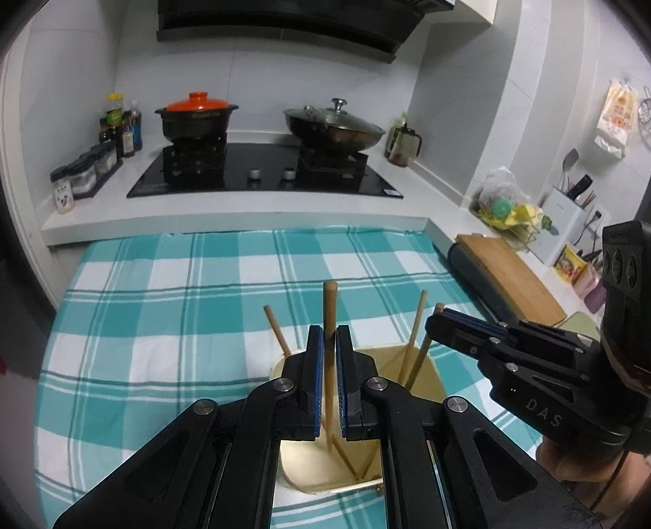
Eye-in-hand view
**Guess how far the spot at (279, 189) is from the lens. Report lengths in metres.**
about 0.60 metres

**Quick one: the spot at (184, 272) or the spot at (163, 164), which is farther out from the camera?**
the spot at (163, 164)

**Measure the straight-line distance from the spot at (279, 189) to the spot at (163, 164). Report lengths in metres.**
about 0.36 metres

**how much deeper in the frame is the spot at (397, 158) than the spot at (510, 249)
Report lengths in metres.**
about 0.42 metres

